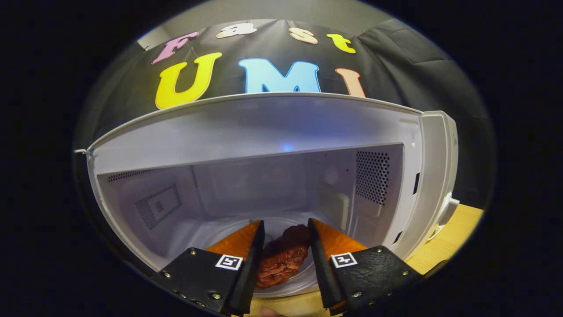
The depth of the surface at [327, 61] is 20 inches.
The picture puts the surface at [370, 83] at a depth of 22 inches.
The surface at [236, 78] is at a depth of 17 inches.
